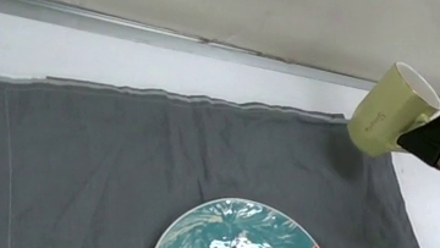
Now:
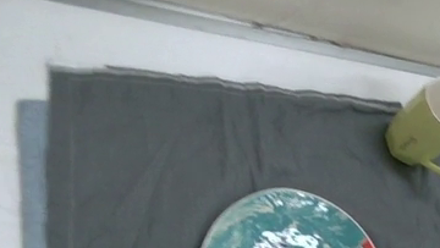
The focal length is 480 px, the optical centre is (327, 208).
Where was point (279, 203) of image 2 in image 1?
[228, 212]
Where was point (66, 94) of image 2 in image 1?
[2, 104]
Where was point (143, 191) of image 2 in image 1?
[87, 202]
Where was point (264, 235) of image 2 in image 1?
[213, 244]
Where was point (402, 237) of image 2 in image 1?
[350, 244]
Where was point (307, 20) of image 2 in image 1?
[252, 35]
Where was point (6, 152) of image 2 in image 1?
out of view
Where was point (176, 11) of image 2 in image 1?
[120, 24]
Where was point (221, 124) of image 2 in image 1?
[168, 135]
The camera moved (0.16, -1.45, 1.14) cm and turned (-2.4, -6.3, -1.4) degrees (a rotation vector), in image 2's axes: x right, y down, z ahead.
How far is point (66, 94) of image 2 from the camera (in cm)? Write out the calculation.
In image 1: (2, 104)
Lens distortion: too large to triangulate
Depth by eye ≈ 49.3 cm
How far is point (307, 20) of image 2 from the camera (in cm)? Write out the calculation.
In image 1: (252, 35)
Lens distortion: small
Corrected for the turn = (252, 35) rotated by (2.4, 6.3, 1.4) degrees = (309, 13)
Disparity in y = 13 - 20 = -7 px, too small to triangulate
Depth by eye ≈ 66.9 cm
